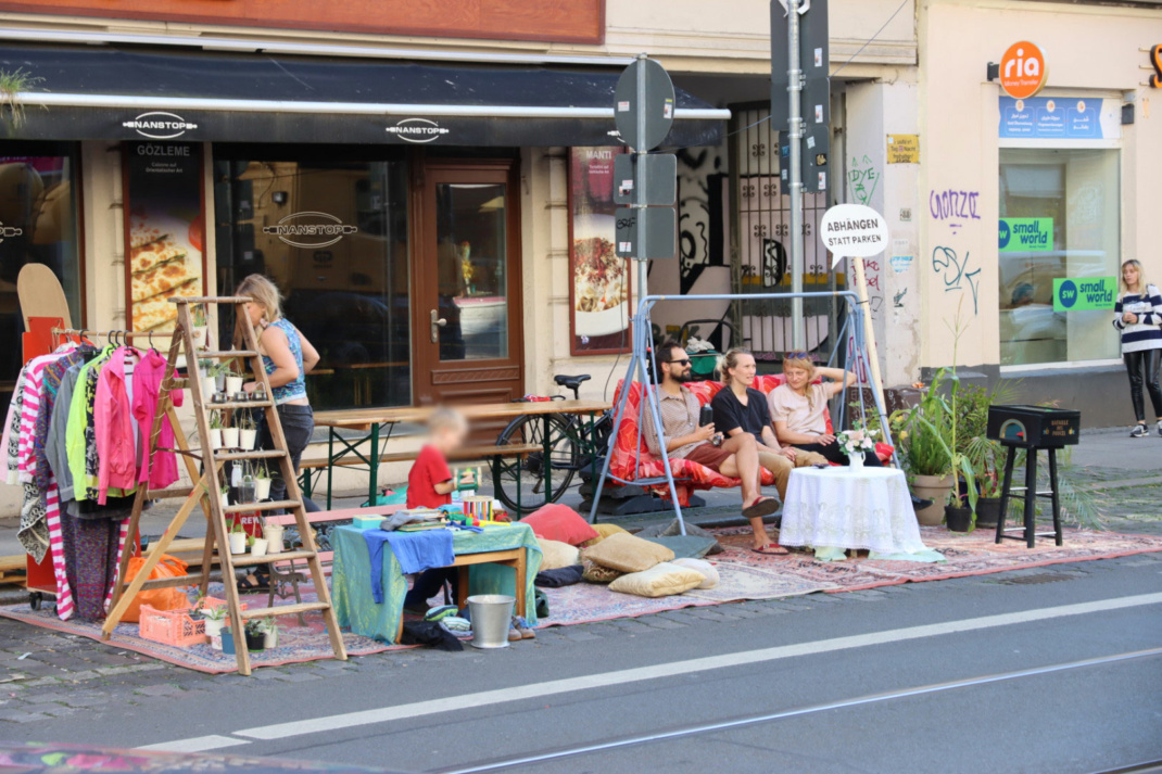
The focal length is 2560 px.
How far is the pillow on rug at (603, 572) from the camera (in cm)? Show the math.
Edges: (581, 555), (620, 575)
Physical span ≈ 27.4 cm
Span in pixels = sqrt((620 - 581)^2 + (575 - 555)^2) = 44 px
Distance = focal length * physical span / span in pixels = 2560 * 27.4 / 44 = 1594.2 cm
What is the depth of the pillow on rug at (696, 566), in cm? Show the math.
Edges: (682, 557), (713, 588)
Physical span ≈ 26.8 cm
Span in pixels = sqrt((713 - 682)^2 + (588 - 557)^2) = 44 px
Distance = focal length * physical span / span in pixels = 2560 * 26.8 / 44 = 1559.3 cm
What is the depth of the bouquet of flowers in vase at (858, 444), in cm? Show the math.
Edges: (837, 442), (874, 442)
Physical span ≈ 25.5 cm
Span in pixels = 874 - 837 = 37 px
Distance = focal length * physical span / span in pixels = 2560 * 25.5 / 37 = 1764.3 cm
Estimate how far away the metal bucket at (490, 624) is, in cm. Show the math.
Edges: (490, 594), (490, 648)
Physical span ≈ 27.9 cm
Span in pixels = 648 - 594 = 54 px
Distance = focal length * physical span / span in pixels = 2560 * 27.9 / 54 = 1322.7 cm
